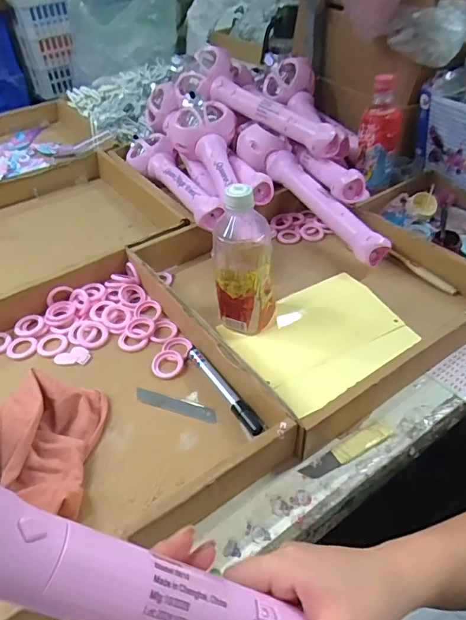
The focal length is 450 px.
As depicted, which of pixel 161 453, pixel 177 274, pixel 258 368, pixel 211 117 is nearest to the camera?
pixel 161 453

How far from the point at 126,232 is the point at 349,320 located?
0.405m

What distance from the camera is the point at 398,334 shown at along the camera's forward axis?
56.8 centimetres

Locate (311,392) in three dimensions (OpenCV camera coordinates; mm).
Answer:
(89, 93, 507)

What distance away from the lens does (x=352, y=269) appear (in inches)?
26.68

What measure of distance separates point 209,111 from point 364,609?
721 millimetres

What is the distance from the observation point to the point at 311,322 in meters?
0.573

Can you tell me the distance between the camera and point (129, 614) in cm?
20.7

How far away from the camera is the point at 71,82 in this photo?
197.2 cm

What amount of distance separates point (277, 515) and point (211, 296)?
0.302 m

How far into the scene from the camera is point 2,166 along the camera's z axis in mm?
936

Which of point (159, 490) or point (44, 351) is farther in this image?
point (44, 351)

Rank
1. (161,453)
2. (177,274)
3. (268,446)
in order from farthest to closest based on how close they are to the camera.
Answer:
(177,274), (161,453), (268,446)

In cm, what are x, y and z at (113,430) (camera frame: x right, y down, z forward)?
(-12.6, 12.8, 47.8)

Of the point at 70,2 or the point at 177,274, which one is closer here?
the point at 177,274

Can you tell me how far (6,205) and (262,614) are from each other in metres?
0.804

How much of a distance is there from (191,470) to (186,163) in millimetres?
580

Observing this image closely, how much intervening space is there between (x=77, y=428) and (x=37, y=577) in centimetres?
28.9

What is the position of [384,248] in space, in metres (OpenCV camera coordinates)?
(0.210, -0.085, 0.627)

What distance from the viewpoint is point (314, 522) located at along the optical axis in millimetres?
408

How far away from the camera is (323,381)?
0.519 m

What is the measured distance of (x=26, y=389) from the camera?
0.477 m

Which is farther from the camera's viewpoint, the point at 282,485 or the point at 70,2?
the point at 70,2
